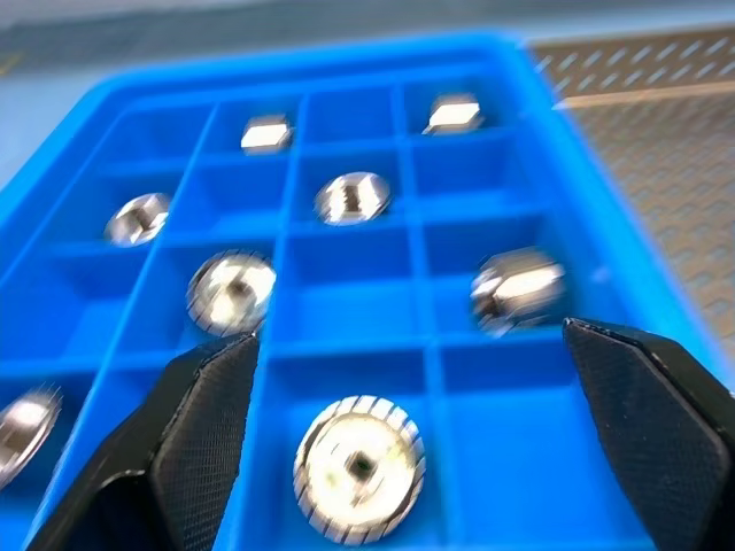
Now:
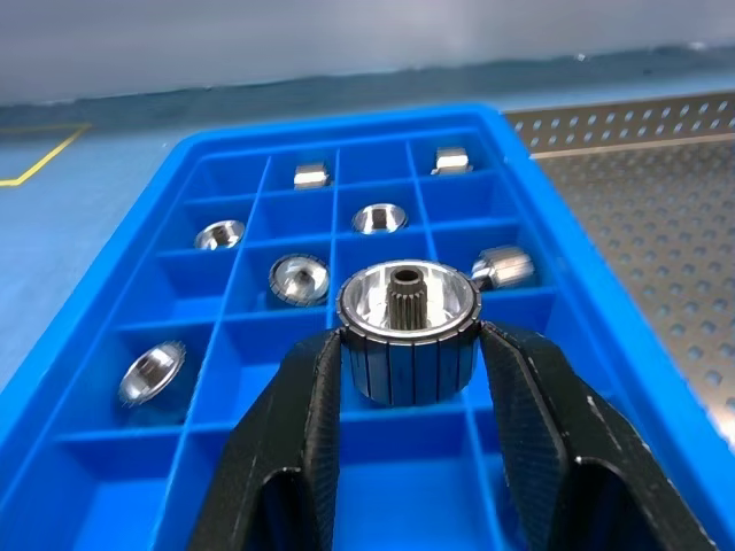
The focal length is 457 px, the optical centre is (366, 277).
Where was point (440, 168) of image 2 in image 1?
[434, 126]
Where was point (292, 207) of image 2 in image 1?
[235, 179]
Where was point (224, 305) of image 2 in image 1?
[112, 344]
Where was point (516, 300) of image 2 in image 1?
[532, 347]
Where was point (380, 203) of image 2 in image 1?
[357, 173]
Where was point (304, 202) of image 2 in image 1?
[252, 173]
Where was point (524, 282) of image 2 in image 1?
[547, 313]
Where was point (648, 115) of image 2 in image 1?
[716, 48]
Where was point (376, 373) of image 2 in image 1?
on the gripper
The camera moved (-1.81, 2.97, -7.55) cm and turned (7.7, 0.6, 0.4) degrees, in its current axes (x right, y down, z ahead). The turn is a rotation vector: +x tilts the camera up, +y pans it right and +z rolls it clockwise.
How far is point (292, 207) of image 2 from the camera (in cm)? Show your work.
Same point in image 1: (235, 179)
Lens distortion: small
With the camera's turn undone = (235, 179) rotated by (-7.7, -0.6, -0.4) degrees = (232, 243)
Disparity in x = 232 - 292 = -60 px
Pixels from centre = 232 - 366 = -134 px
Depth = (focal length * move right - pixels from centre * move ahead) / disparity = (457 * (-1.81) - (-134) * (-7.55)) / (-60) = (-827.17 - 1011.7) / (-60) = -1838.87 / (-60) = 30.6 cm
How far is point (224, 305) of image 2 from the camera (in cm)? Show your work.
Same point in image 1: (112, 344)
Lens distortion: small
With the camera's turn undone = (112, 344) rotated by (-7.7, -0.6, -0.4) degrees = (99, 411)
Disparity in x = 99 - 224 = -125 px
Pixels from centre = 99 - 366 = -267 px
Depth = (focal length * move right - pixels from centre * move ahead) / disparity = (457 * (-1.81) - (-267) * (-7.55)) / (-125) = (-827.17 - 2015.85) / (-125) = -2843.02 / (-125) = 22.7 cm
